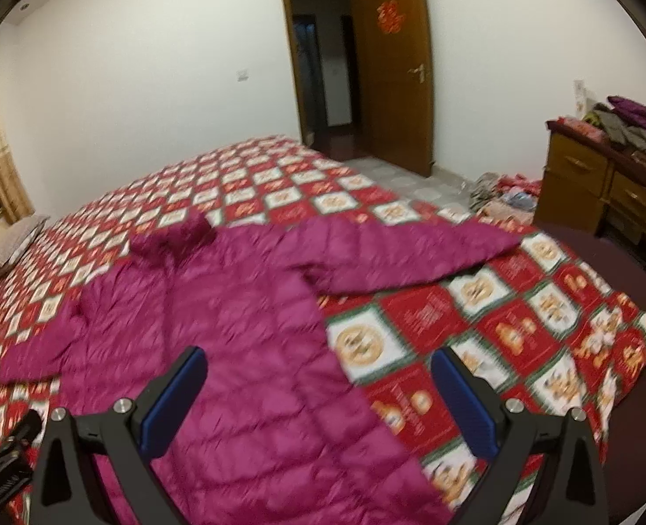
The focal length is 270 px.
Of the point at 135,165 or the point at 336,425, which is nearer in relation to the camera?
the point at 336,425

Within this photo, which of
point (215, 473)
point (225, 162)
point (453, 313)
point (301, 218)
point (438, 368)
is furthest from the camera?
point (225, 162)

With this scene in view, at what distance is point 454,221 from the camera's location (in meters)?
0.517

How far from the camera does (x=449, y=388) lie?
0.092 metres

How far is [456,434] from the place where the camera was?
0.622ft

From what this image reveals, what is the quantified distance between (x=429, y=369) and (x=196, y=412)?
233 mm

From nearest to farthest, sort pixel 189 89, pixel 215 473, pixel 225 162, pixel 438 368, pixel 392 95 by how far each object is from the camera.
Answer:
1. pixel 438 368
2. pixel 215 473
3. pixel 225 162
4. pixel 189 89
5. pixel 392 95

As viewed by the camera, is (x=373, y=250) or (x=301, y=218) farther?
(x=301, y=218)

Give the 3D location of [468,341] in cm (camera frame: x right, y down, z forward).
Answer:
(15.7, 8.3, 25.2)

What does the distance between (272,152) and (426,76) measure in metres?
1.544

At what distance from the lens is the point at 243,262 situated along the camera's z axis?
15.50 inches

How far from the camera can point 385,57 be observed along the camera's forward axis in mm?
1828

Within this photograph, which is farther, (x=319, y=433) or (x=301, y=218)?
(x=301, y=218)

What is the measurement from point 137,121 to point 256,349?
7.038 ft

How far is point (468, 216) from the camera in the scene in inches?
20.64

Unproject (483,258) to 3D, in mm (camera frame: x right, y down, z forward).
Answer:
(227, -8, 335)

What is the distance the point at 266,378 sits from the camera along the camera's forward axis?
0.783ft

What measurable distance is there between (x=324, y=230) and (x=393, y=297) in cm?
15.0

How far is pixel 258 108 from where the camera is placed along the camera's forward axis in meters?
1.919

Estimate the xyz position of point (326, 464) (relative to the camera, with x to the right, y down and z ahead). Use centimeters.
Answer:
(0.4, 16.2, 17.4)

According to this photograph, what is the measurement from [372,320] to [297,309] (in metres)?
0.086

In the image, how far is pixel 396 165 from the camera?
2.428 meters

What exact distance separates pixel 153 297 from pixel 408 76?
230.9 centimetres
